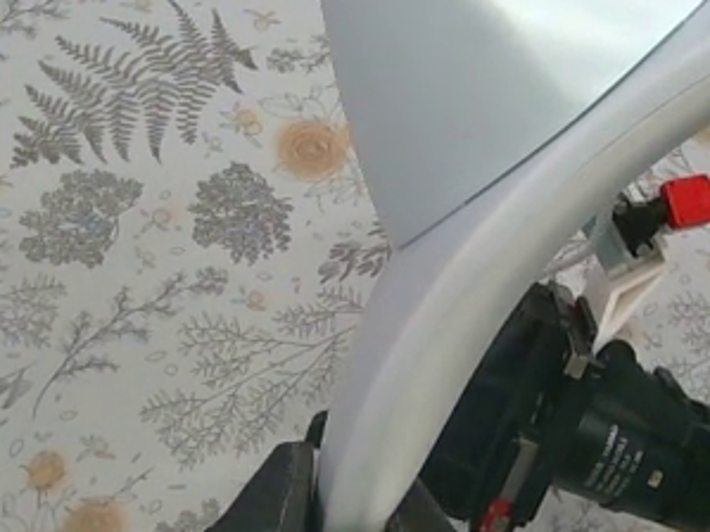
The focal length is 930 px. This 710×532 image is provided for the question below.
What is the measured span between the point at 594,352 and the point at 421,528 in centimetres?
27.8

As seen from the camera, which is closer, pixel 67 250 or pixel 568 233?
pixel 568 233

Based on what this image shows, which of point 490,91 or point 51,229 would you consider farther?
point 51,229

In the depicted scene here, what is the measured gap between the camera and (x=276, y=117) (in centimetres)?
57.2

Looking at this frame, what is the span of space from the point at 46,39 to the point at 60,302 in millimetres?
168

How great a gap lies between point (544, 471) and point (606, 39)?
29.7 cm

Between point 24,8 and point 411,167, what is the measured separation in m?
0.53

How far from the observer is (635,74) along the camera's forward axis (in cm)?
9.9

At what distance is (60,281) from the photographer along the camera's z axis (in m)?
0.52

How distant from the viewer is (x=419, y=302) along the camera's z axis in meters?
0.11

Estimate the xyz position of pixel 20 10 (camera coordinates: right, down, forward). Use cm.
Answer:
(-20.2, -15.3, 57.5)

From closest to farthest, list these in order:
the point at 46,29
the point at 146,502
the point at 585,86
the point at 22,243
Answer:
the point at 585,86 < the point at 146,502 < the point at 22,243 < the point at 46,29

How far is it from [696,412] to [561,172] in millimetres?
319

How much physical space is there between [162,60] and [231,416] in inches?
8.80

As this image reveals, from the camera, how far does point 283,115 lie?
1.882ft

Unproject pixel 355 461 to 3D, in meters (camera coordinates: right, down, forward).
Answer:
(0.000, 0.023, 0.110)

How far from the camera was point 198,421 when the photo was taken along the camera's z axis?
19.59 inches

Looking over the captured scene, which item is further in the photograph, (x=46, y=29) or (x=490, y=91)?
(x=46, y=29)

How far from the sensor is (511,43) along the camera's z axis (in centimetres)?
10.0

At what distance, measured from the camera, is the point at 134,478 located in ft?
1.58

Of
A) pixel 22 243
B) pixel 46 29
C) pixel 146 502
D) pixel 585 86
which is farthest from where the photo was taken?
pixel 46 29

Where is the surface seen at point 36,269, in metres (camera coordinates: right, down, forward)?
(-0.176, 0.003, 0.517)

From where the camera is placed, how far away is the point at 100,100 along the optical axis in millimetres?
560
